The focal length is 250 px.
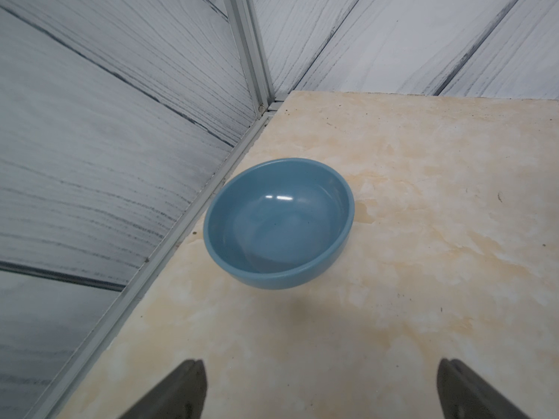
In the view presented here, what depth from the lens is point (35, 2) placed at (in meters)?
0.23

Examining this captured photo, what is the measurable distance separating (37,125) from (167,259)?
5.68 inches

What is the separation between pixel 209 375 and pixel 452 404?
147mm

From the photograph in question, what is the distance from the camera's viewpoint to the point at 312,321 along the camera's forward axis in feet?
0.57

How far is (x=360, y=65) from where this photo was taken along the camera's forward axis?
0.38 meters

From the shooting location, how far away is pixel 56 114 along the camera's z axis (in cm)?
25.0

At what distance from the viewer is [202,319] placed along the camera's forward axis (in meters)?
0.20

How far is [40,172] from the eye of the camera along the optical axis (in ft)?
0.80

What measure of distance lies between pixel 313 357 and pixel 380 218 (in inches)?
4.85

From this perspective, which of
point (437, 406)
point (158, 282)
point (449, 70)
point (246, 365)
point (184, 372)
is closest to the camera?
point (184, 372)

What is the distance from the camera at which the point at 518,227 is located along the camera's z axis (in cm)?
18.1

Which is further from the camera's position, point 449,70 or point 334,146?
point 449,70

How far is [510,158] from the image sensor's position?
230 mm

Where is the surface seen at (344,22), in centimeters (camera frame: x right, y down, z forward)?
(9.4, -24.5, 35.6)

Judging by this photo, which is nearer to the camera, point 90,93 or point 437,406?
point 437,406

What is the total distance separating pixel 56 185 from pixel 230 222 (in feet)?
0.52

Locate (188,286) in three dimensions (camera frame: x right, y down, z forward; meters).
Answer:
(-0.074, 0.061, 0.216)

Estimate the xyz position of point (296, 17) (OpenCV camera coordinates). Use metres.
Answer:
(0.028, -0.264, 0.383)

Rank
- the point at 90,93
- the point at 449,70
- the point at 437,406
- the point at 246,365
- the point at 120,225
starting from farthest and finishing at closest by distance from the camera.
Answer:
the point at 449,70
the point at 120,225
the point at 90,93
the point at 246,365
the point at 437,406

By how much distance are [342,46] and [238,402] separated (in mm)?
421

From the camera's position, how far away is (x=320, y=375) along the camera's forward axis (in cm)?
15.1

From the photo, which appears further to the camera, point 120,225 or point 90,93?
point 120,225

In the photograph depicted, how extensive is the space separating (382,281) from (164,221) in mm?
274
